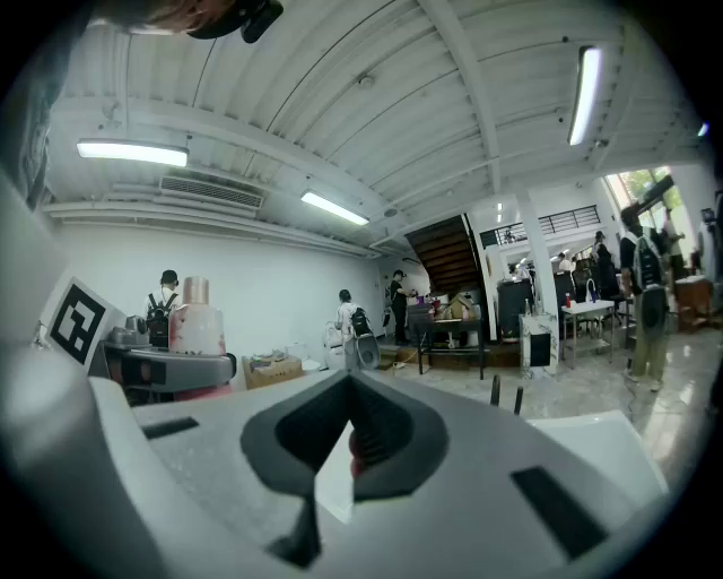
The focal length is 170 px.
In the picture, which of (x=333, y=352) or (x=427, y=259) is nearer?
(x=333, y=352)

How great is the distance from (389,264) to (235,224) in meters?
4.341

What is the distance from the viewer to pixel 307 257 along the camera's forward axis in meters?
3.275

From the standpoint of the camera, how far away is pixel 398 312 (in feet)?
11.606

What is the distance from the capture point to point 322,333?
10.618 feet

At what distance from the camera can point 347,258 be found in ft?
13.447

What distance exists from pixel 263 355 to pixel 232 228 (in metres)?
1.967

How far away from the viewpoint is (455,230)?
3.232m

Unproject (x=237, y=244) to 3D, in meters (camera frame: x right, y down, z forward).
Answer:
(-1.913, -0.688, 2.319)

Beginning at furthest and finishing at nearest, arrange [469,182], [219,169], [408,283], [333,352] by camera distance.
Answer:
[408,283] → [333,352] → [469,182] → [219,169]

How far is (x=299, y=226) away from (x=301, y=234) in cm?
51.7

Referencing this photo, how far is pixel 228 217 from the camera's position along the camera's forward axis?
1.847 m

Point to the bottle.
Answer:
(198, 322)

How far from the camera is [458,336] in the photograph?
2.748m

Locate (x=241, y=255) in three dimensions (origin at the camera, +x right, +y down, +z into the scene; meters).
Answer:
(-1.850, -0.525, 2.344)

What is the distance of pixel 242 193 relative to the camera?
5.595ft

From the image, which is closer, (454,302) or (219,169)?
(219,169)

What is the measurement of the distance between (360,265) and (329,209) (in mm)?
2388
